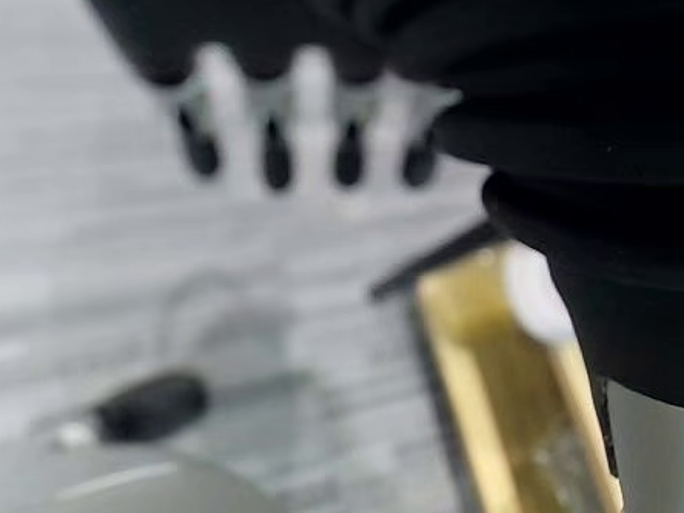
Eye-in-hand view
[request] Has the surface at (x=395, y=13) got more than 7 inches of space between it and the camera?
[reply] no
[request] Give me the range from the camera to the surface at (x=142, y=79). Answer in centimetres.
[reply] 11.2
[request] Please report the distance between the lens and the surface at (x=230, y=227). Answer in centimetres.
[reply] 63.2
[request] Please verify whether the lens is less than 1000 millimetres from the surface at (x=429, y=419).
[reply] yes
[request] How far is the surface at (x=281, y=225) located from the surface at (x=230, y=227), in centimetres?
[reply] 6.8
